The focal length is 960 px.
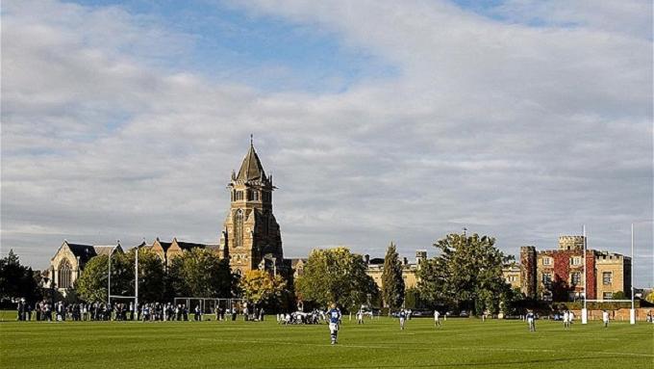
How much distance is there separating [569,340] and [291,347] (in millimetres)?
18362

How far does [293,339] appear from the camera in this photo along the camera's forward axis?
4484 centimetres

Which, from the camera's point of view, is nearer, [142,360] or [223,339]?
[142,360]

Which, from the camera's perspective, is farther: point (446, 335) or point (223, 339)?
point (446, 335)

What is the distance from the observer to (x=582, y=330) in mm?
66750

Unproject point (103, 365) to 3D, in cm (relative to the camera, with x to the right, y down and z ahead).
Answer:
(-653, 528, 2792)

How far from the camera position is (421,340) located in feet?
153

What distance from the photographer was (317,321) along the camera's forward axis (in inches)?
3054

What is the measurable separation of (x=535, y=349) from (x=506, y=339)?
28.3 feet

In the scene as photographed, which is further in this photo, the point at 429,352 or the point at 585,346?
the point at 585,346

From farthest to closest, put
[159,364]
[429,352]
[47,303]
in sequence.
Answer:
[47,303] → [429,352] → [159,364]

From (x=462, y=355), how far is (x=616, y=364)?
214 inches

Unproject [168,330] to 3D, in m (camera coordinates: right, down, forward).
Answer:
(-8.80, 8.14, 53.25)

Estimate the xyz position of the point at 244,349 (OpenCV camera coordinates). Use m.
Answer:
(-3.14, 6.28, 36.53)

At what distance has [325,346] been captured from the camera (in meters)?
39.2

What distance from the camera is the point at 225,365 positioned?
28594mm

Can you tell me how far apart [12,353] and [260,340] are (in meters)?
13.4

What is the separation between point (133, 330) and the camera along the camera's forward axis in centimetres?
5241

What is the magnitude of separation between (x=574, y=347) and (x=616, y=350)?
2.26m

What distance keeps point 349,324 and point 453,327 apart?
9.78 metres

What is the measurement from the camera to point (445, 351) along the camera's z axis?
37438 millimetres

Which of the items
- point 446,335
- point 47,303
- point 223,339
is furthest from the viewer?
point 47,303

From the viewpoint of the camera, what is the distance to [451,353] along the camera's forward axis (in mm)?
36250
